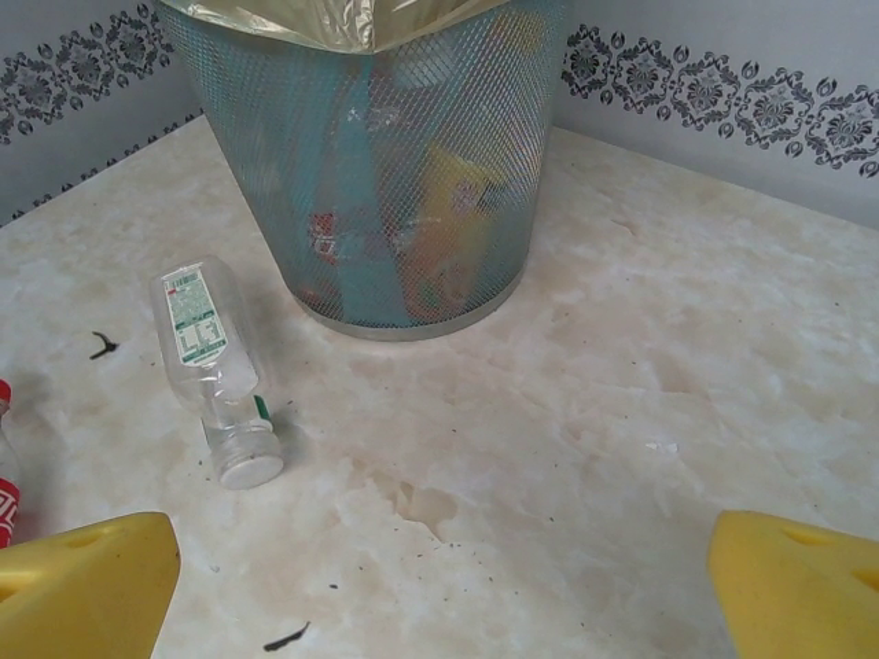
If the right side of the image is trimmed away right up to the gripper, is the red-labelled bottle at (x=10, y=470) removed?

No

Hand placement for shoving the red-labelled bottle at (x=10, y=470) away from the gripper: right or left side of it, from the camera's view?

Right

